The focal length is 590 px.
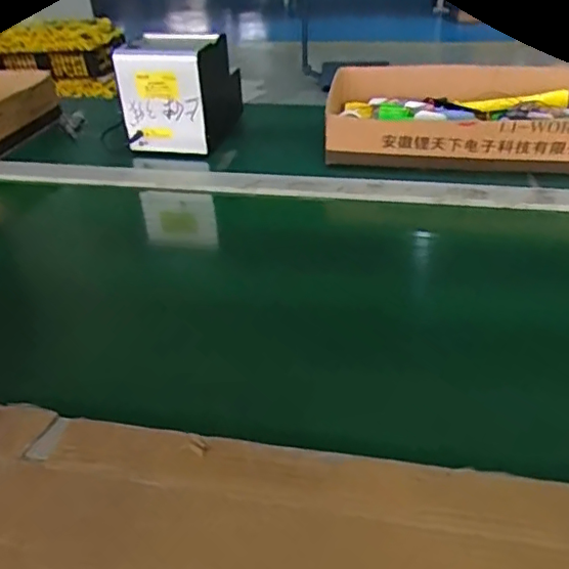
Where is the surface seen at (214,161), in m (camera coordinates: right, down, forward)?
(-0.101, -0.178, 0.847)

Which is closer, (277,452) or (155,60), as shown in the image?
(277,452)

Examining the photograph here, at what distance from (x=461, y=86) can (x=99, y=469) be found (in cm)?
76.0

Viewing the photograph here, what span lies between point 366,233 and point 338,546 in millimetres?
641

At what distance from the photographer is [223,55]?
2.855 feet

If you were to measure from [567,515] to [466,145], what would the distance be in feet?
1.669

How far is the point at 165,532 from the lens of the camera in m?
0.378

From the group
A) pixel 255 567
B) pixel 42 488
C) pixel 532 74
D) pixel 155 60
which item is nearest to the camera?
pixel 255 567

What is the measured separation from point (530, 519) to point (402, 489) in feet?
0.267

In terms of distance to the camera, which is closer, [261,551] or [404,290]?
[261,551]

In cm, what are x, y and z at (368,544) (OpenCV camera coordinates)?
(5.2, 16.2, 36.5)

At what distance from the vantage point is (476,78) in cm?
90.0

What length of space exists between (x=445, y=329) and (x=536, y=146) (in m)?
0.374

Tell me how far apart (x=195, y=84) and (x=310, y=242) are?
0.950 ft

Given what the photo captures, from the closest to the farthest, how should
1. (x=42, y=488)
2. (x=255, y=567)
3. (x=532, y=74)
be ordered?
(x=255, y=567) → (x=42, y=488) → (x=532, y=74)

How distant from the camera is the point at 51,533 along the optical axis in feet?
1.239

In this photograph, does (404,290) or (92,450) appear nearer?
(92,450)

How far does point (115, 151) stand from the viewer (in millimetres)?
895

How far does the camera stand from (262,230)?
3.028ft

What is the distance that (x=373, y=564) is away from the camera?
35.7cm

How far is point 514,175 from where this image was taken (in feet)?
2.550

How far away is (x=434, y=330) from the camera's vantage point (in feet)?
3.348

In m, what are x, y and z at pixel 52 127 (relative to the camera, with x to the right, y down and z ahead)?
(-0.398, -0.270, 1.008)
